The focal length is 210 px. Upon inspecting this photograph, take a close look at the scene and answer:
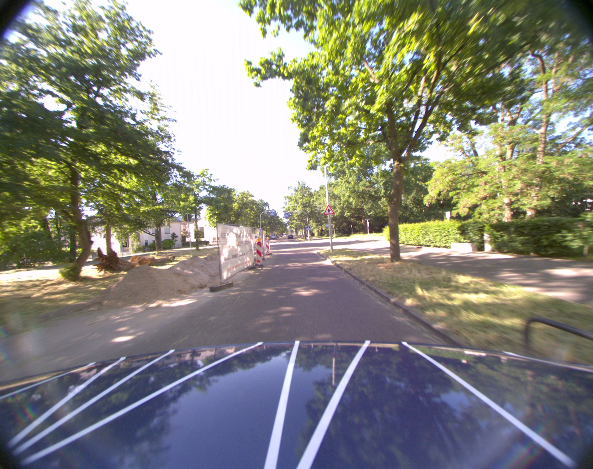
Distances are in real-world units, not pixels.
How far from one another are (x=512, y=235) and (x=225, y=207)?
93.2 feet

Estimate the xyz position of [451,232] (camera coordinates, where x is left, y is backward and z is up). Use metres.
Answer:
(-7.88, -10.67, 0.21)

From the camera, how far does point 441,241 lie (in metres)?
11.4

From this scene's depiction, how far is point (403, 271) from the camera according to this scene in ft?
22.0

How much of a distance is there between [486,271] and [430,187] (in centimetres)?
1413

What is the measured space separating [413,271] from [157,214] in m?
13.0

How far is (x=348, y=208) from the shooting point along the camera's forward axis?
132ft

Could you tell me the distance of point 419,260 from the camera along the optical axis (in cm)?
939

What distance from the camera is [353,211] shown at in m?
43.5

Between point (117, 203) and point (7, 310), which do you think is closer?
point (7, 310)

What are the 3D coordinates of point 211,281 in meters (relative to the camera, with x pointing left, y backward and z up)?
(3.36, -8.13, -1.75)

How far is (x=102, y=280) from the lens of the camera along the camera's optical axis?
9095 millimetres

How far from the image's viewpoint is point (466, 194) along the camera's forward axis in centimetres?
1636

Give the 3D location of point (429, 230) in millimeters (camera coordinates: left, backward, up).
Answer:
(-7772, -12232, 391)

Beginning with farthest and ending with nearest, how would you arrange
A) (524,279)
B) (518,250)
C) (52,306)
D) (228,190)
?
(228,190), (518,250), (52,306), (524,279)

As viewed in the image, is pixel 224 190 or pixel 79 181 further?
pixel 224 190

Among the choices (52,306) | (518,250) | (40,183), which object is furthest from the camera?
(40,183)

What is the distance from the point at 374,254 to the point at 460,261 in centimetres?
484

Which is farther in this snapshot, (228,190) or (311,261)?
(228,190)

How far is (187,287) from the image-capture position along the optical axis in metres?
6.54

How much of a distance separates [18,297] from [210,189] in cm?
2228

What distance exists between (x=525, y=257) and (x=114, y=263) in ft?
58.0

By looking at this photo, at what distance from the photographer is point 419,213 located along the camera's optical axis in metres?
46.5
